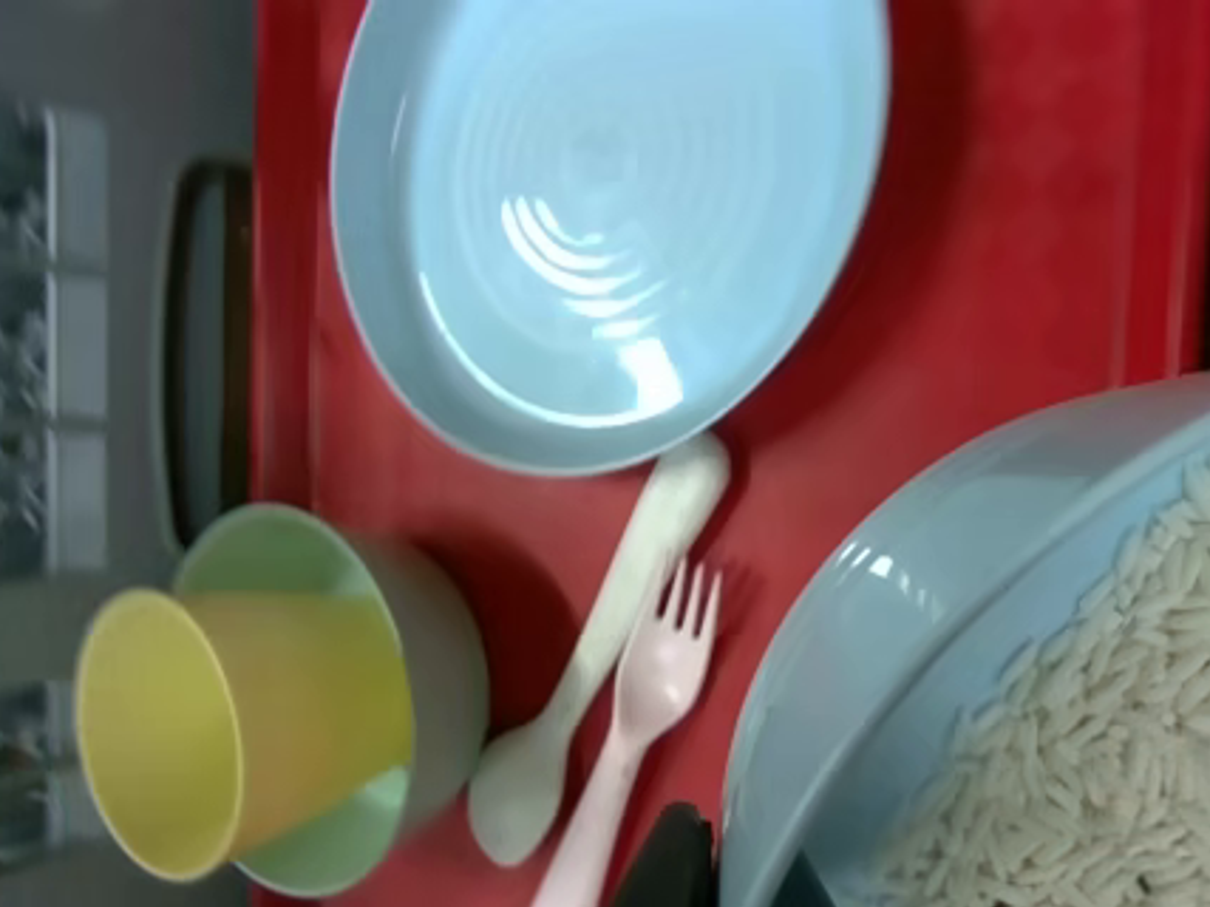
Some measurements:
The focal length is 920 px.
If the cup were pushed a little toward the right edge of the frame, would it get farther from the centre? no
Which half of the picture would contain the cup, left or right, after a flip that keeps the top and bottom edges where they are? right
